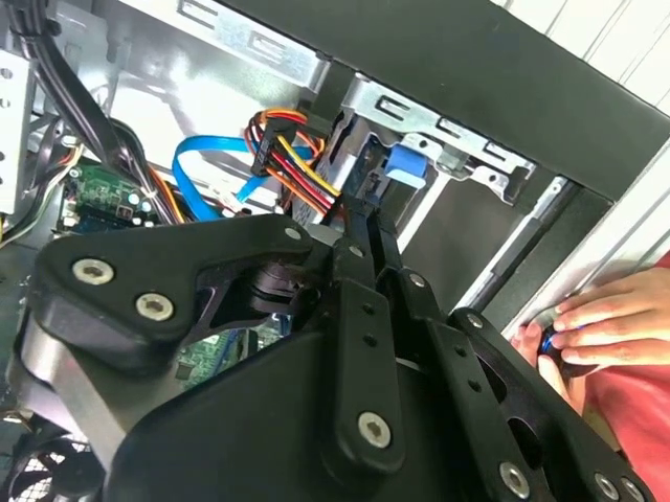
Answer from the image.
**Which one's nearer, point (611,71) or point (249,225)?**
In this photo, of point (611,71) and point (249,225), the one closer to the camera is point (249,225).

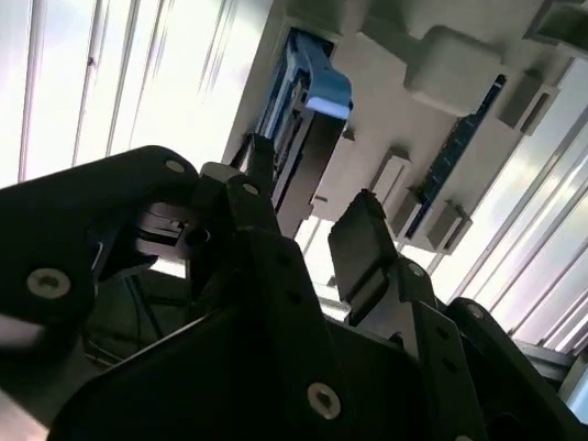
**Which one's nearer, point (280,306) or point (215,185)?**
In this photo, of point (280,306) and point (215,185), the one closer to the camera is point (280,306).

